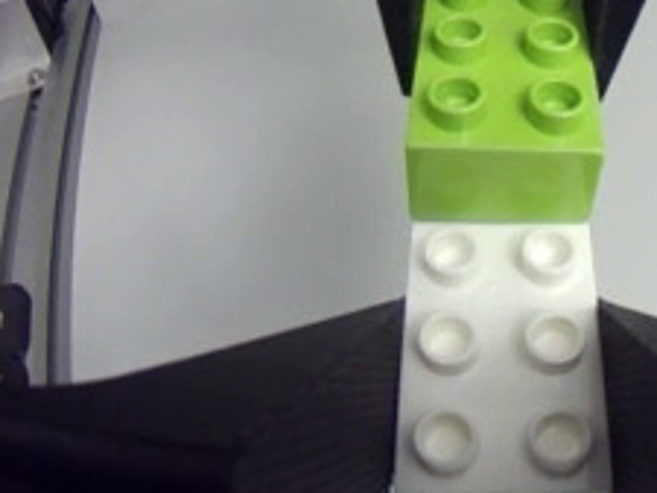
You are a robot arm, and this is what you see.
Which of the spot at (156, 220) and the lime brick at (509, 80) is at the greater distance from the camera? the spot at (156, 220)
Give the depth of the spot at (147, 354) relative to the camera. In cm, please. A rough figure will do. 32 cm
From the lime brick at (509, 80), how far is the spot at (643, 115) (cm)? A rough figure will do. 28 cm
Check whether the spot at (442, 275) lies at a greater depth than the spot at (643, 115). no
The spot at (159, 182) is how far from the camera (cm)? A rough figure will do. 38 cm
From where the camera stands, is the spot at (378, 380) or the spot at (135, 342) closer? the spot at (378, 380)
